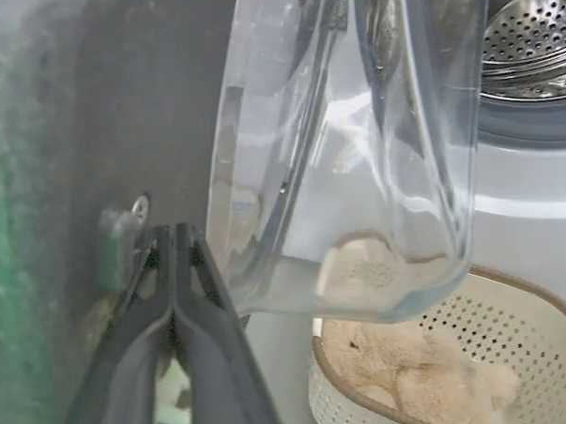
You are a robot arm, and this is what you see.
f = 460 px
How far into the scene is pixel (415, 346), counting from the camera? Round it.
Roughly 55 centimetres from the viewpoint.
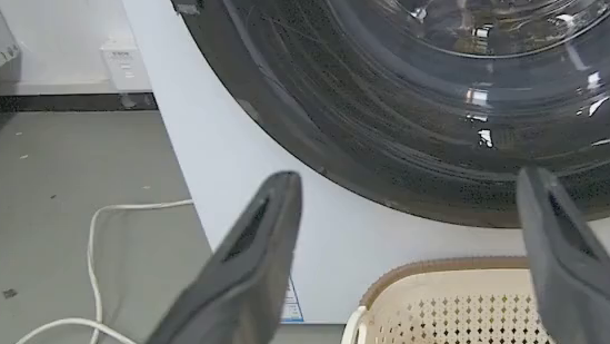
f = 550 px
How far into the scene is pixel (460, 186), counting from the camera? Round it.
Roughly 44 centimetres from the viewpoint.
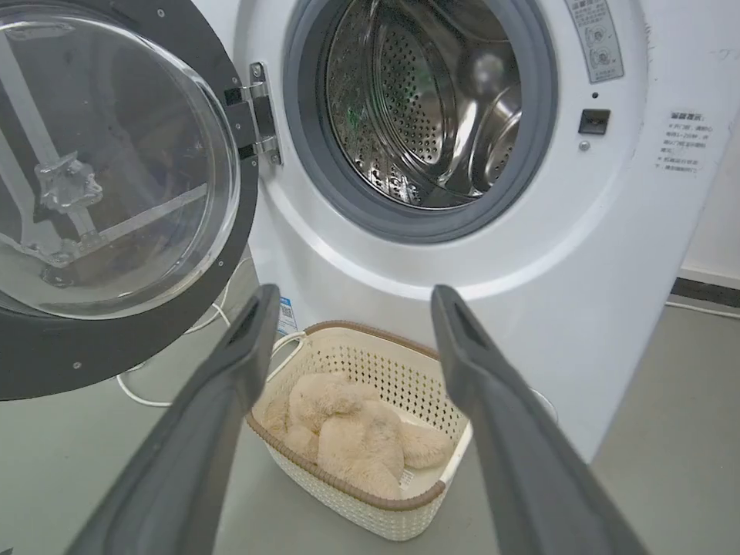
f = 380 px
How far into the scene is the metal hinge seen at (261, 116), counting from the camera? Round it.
Roughly 53 centimetres from the viewpoint.
